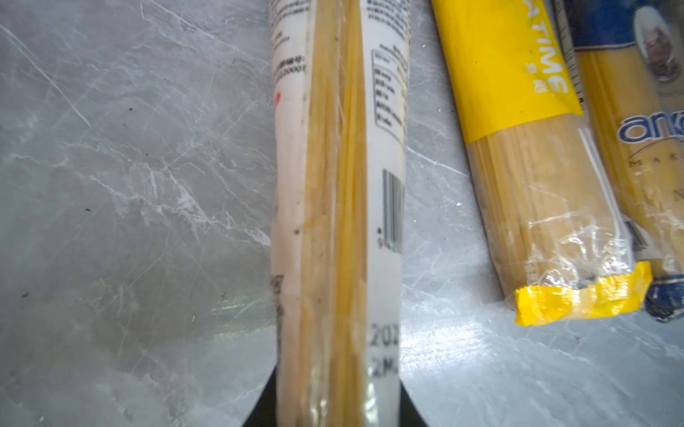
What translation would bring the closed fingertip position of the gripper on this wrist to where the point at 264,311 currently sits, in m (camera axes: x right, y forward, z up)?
(-0.047, 0.072, -0.015)

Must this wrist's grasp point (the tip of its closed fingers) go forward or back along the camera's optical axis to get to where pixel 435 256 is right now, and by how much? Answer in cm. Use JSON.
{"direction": "forward", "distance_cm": 8.2}

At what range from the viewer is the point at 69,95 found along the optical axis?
17.6 cm

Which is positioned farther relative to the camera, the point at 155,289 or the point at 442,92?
the point at 442,92

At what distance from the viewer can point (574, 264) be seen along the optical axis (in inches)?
5.63

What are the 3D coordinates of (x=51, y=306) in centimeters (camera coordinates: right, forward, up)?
(-19.0, 16.1, -6.1)

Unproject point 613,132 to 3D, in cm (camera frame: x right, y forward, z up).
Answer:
(20.0, 17.0, 5.1)

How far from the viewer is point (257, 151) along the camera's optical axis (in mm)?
178

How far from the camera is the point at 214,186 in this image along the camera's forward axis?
0.174 metres

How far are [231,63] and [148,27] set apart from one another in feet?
0.227

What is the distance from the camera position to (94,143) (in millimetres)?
173

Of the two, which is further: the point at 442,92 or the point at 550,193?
the point at 442,92

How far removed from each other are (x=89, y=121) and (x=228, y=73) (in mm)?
105

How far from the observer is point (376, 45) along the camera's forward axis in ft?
0.273

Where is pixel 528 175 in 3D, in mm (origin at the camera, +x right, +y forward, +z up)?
(125, 153, 20)

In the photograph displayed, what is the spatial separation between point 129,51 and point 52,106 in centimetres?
6.7

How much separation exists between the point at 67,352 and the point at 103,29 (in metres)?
0.219

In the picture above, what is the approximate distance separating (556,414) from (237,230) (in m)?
0.256

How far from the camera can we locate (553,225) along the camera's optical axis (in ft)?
0.481

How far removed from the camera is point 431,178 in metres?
0.182

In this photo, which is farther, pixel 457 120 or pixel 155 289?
pixel 457 120

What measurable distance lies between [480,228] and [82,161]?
29.4 cm

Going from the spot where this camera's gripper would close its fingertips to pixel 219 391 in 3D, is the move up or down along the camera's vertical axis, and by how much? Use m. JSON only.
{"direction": "down", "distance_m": 0.063}

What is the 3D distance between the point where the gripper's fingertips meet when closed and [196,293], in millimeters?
118

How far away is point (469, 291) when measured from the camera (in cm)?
17.4
